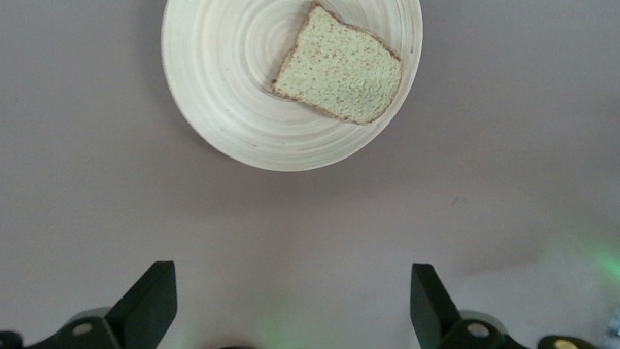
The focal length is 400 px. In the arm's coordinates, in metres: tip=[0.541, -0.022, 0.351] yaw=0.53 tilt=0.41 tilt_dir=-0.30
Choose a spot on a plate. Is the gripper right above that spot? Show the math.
Plate: pixel (234, 91)
Where the gripper would land: (227, 86)
Gap right in the picture ≈ 0.008 m
Gap up in the picture ≈ -0.007 m
Picture right, in the arm's axes = (cos(yaw), sin(yaw)) = (cos(0.53), sin(0.53)) = (0.863, 0.506)
Picture up, in the arm's axes = (-sin(yaw), cos(yaw)) = (-0.506, 0.863)
Move = gap right × picture right + gap up × picture up = 0.008 × (0.863, 0.506) + (-0.007) × (-0.506, 0.863) = (0.010, -0.002) m
New position = tip + move = (0.541, -0.022) + (0.010, -0.002) = (0.551, -0.024) m
Distance to move = √(0.010² + (-0.002)²) = 0.010 m
Lined up (within 0.02 m)? 0.010 < 0.02, so yes
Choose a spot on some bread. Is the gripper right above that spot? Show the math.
Bread: pixel (339, 75)
Where the gripper would land: (227, 86)
Gap right in the picture ≈ 0.133 m
Gap up in the picture ≈ 0.005 m
Picture right, in the arm's axes = (cos(yaw), sin(yaw)) = (cos(0.53), sin(0.53)) = (0.863, 0.506)
Picture up, in the arm's axes = (-sin(yaw), cos(yaw)) = (-0.506, 0.863)
Move = gap right × picture right + gap up × picture up = 0.133 × (0.863, 0.506) + 0.005 × (-0.506, 0.863) = (0.112, 0.072) m
New position = tip + move = (0.541, -0.022) + (0.112, 0.072) = (0.653, 0.050) m
Distance to move = √(0.112² + 0.072²) = 0.133 m
Lined up (within 0.02 m)? 0.133 ≥ 0.02, so no
